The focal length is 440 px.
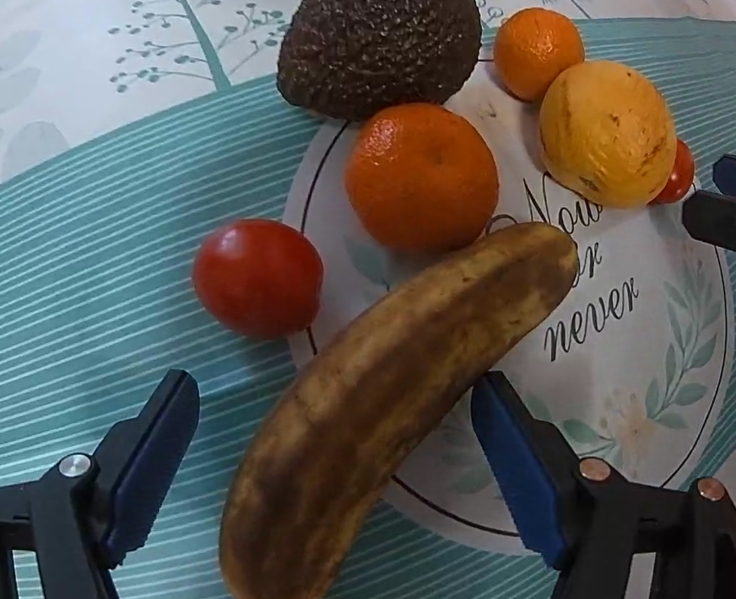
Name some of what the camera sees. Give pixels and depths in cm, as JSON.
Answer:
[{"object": "brown-spotted banana", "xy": [383, 416], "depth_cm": 9.9}]

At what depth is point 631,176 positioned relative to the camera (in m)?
0.123

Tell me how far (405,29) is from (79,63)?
15.2 centimetres

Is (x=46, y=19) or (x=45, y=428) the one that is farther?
(x=46, y=19)

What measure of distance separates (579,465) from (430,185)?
0.256 feet

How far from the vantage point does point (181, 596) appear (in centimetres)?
10.8

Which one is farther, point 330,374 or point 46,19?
point 46,19

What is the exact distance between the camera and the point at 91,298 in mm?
128

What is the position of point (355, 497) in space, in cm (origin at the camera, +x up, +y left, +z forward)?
(-4.7, 0.2, 9.7)

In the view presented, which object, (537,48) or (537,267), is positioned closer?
(537,267)

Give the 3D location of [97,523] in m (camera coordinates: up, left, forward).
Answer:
(-0.041, 0.046, 0.060)

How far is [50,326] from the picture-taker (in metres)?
0.123

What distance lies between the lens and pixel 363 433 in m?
0.097

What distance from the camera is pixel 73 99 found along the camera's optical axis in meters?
0.145

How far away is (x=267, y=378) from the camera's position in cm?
12.9

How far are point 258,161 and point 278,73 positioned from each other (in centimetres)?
3.3

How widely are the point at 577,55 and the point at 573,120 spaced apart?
0.044 m

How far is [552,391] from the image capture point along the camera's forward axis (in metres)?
0.138
